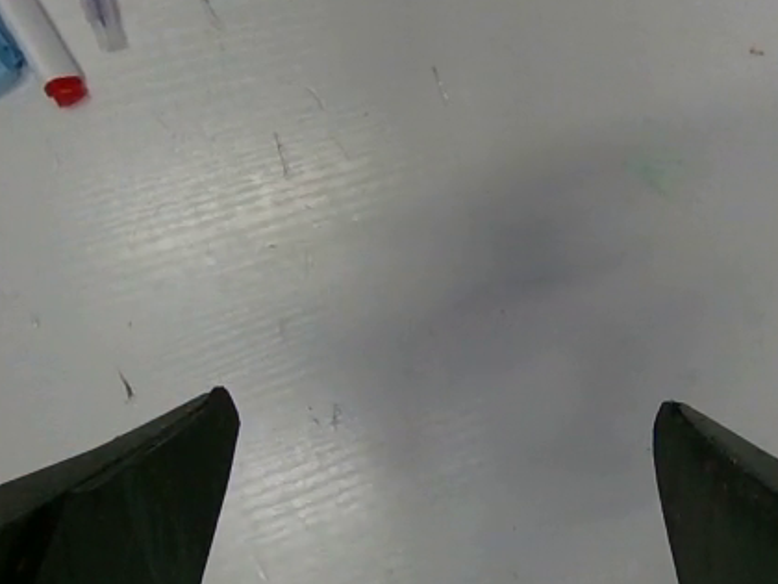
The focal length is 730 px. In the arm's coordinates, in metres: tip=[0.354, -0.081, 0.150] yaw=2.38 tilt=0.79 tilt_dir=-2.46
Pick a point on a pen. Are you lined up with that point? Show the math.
Pen: pixel (21, 0)
Where the gripper would land if lowered straight down: (417, 340)
Gap right in the picture ≈ -0.139 m
Gap up in the picture ≈ 0.121 m
Picture right, in the arm's axes = (cos(yaw), sin(yaw)) = (cos(2.38), sin(2.38)) = (-0.724, 0.690)
Picture up, in the arm's axes = (-sin(yaw), cos(yaw)) = (-0.690, -0.724)
Move = gap right × picture right + gap up × picture up = -0.139 × (-0.724, 0.690) + 0.121 × (-0.690, -0.724) = (0.017, -0.184) m
New position = tip + move = (0.354, -0.081) + (0.017, -0.184) = (0.371, -0.265) m
Length of the move = √(0.017² + (-0.184)²) = 0.185 m
Lined up (within 0.02 m)? 0.185 ≥ 0.02, so no
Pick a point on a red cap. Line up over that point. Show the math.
Red cap: pixel (65, 91)
Where the gripper would land if lowered straight down: (417, 340)
Gap right in the picture ≈ -0.124 m
Gap up in the picture ≈ 0.090 m
Picture right, in the arm's axes = (cos(yaw), sin(yaw)) = (cos(2.38), sin(2.38)) = (-0.724, 0.690)
Picture up, in the arm's axes = (-sin(yaw), cos(yaw)) = (-0.690, -0.724)
Move = gap right × picture right + gap up × picture up = -0.124 × (-0.724, 0.690) + 0.090 × (-0.690, -0.724) = (0.028, -0.151) m
New position = tip + move = (0.354, -0.081) + (0.028, -0.151) = (0.382, -0.232) m
Length of the move = √(0.028² + (-0.151)²) = 0.154 m
Lined up before moving (within 0.02 m)? 0.154 ≥ 0.02, so no
